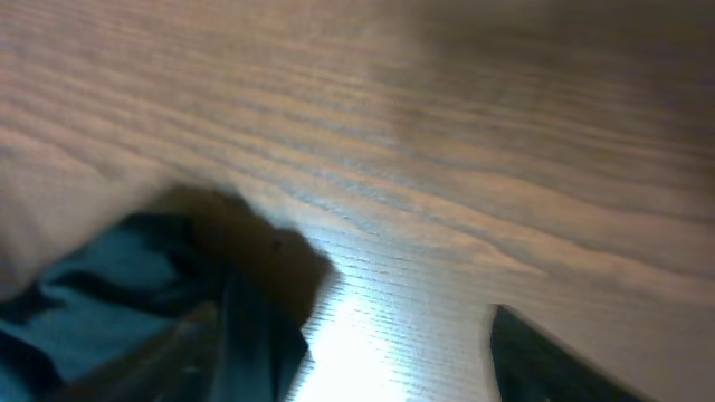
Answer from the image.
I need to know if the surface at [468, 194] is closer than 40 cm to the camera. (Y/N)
Y.
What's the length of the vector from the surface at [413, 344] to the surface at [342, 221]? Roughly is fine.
9 cm.
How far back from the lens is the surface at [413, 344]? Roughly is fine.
22 cm.
